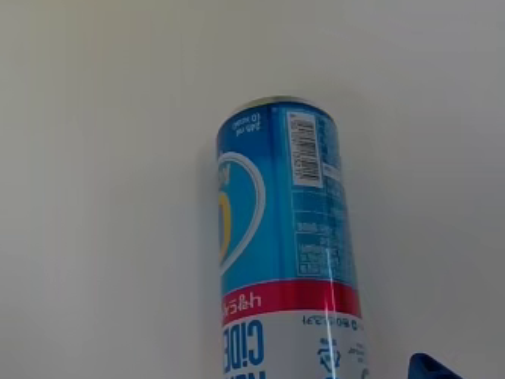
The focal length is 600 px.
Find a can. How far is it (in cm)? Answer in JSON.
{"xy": [288, 275], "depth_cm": 21.2}
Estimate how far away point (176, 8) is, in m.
0.334
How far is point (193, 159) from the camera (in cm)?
29.0
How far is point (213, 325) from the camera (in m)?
0.252
